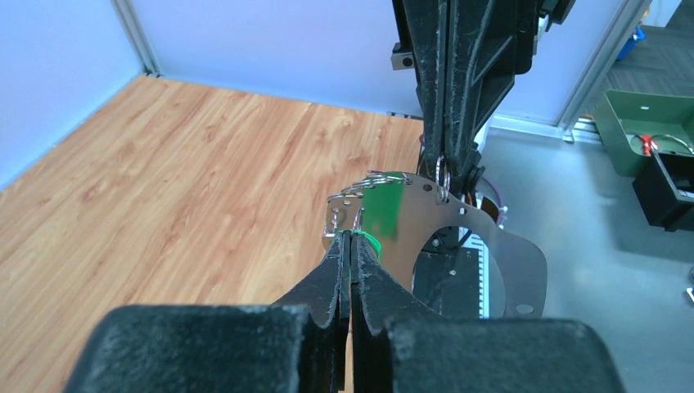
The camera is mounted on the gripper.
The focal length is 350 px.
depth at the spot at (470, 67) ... 14.2 cm.
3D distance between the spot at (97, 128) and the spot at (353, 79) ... 55.7 cm.
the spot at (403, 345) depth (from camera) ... 3.4 cm.
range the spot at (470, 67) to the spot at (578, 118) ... 75.2 cm.
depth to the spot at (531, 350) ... 3.2 cm.
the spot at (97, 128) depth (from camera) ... 73.1 cm.
